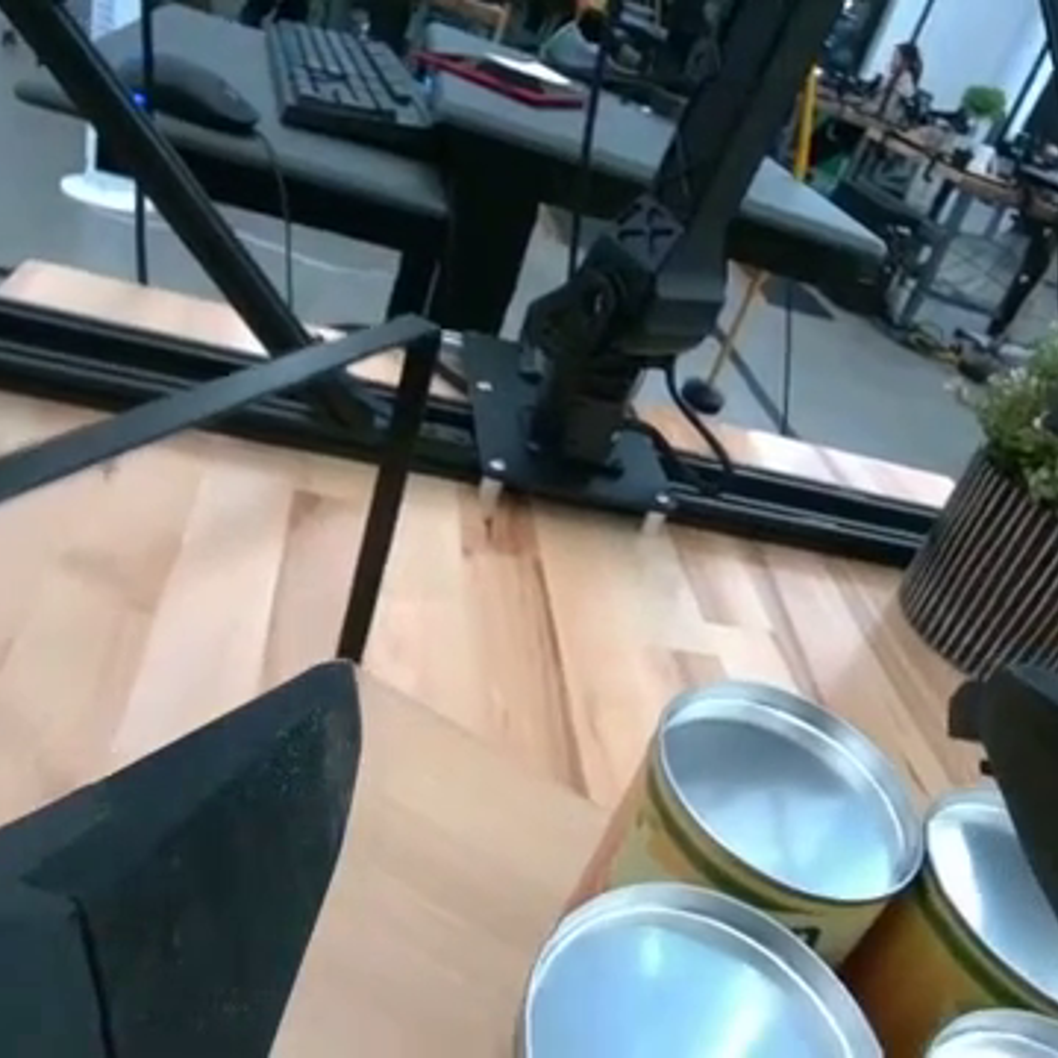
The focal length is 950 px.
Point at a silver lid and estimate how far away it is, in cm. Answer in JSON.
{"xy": [674, 974], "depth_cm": 17.2}
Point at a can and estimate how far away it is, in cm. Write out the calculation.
Location: (765, 812)
Edges: (633, 786), (920, 852)
Size in the image = sqrt((920 - 633)^2 + (852 - 786)^2) = 294 px
True size: about 6.8 cm
Depth = focal length * true size / size in the image = 950 * 6.8 / 294 = 22.0 cm
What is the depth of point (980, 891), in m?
0.215
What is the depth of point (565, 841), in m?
0.317
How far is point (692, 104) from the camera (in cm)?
48.5
